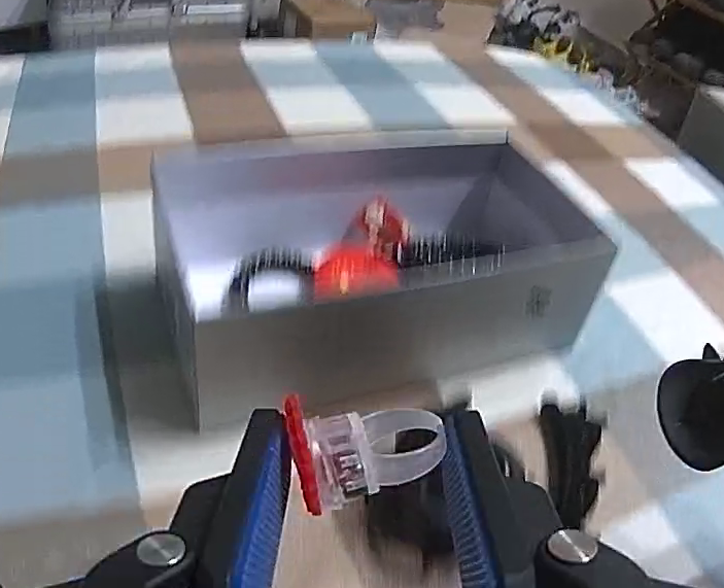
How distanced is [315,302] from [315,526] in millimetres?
78

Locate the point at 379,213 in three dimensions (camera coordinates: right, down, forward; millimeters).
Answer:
(9, -39, 307)

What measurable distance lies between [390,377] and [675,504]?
13.3 centimetres

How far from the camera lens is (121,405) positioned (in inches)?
9.16

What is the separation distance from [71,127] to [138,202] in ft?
0.348

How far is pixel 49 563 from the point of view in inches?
7.03

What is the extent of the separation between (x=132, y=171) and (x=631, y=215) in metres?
0.325

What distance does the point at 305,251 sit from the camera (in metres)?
0.313

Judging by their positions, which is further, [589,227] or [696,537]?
[589,227]

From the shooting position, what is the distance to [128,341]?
0.846ft

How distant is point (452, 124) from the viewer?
1.515ft

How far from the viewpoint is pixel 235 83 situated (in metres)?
0.462

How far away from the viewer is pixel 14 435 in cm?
21.1

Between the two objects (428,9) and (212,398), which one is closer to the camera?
(212,398)

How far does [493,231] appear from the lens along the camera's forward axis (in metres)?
0.336

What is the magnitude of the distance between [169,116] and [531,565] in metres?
0.397

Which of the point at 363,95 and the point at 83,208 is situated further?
the point at 363,95

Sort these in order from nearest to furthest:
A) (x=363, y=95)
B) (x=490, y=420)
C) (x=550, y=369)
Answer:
(x=490, y=420) → (x=550, y=369) → (x=363, y=95)

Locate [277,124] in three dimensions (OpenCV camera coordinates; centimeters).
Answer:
(-5.8, -11.6, 42.0)

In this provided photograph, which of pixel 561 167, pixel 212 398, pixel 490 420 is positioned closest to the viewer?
pixel 212 398

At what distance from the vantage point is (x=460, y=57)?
0.581 m

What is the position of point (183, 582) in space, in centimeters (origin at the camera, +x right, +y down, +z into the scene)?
(-2.3, 3.8, 7.5)

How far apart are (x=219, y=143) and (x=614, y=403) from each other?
0.915 feet
